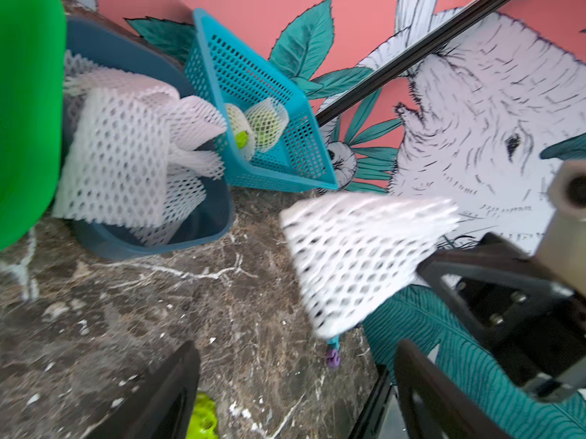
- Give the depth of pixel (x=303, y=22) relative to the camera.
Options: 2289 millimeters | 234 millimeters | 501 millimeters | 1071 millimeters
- 501 millimeters
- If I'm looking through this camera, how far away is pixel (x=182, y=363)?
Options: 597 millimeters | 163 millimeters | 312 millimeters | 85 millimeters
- 85 millimeters
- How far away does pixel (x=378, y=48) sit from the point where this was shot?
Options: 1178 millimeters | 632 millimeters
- 632 millimeters
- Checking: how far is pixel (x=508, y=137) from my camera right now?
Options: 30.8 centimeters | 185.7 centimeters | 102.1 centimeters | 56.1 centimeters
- 56.1 centimeters
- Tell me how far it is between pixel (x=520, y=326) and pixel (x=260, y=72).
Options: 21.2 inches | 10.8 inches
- 21.2 inches
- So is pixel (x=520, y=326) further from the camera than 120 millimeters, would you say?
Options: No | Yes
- Yes
